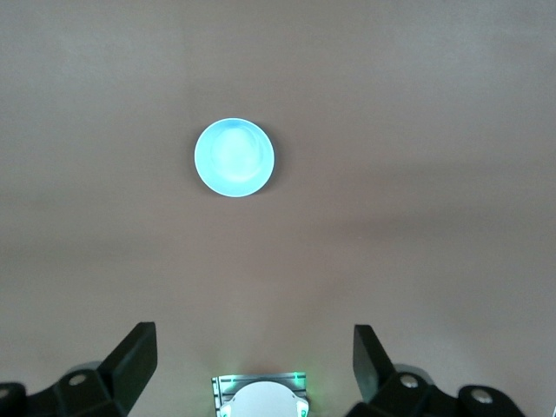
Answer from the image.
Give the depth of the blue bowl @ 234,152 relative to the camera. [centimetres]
54.8 centimetres
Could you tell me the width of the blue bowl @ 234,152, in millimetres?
121 millimetres
